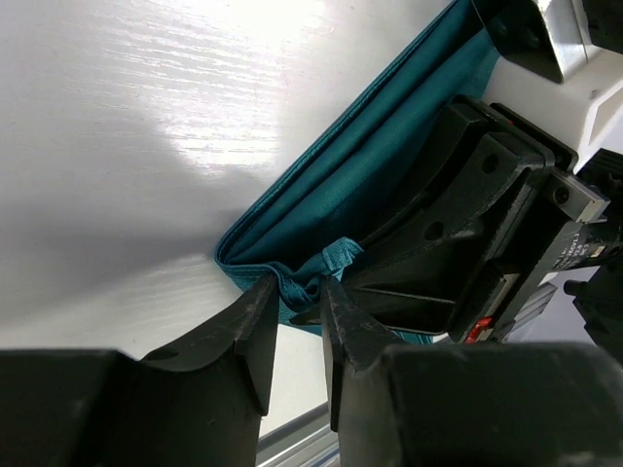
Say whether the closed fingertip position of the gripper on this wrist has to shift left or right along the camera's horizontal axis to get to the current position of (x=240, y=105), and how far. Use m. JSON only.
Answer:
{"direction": "left", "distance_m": 0.020}

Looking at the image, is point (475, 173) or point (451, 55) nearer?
point (475, 173)

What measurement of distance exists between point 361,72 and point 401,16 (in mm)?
29

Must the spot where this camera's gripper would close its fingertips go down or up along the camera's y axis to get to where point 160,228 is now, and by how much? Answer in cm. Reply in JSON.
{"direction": "up", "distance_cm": 2.0}

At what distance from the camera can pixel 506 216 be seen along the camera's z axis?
0.151m

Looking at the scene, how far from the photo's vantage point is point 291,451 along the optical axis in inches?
12.44

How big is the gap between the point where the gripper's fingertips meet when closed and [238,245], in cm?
3.2

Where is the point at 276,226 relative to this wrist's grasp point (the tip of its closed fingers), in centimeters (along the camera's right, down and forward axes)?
(-1.0, -2.2, 1.3)

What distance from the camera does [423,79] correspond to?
6.96 inches

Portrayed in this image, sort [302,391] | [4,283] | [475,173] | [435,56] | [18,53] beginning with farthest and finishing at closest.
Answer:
[302,391], [435,56], [475,173], [4,283], [18,53]

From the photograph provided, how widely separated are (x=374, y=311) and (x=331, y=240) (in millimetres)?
40

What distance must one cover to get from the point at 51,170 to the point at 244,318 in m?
0.069

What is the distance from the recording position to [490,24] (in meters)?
0.158

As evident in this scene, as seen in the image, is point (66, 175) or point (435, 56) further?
point (435, 56)

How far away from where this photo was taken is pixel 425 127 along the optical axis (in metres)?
0.178

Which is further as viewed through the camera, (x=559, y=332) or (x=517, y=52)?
(x=559, y=332)

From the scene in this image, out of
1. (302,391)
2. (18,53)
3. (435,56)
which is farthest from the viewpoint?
(302,391)

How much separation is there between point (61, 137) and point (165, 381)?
9.1 cm

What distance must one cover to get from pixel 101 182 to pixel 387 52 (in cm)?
12.6

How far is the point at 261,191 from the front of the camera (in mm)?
158

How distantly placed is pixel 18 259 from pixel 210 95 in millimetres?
77

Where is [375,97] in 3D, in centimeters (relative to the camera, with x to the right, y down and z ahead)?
(2.8, -6.4, 17.2)

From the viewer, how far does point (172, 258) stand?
5.78 inches

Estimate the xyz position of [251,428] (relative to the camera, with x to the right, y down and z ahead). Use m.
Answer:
(-0.016, 0.049, 0.097)

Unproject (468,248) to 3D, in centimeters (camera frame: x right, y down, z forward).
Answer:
(6.9, 0.4, 17.0)

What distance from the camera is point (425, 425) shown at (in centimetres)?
3.2

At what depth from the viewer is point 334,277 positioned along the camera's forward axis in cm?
13.6
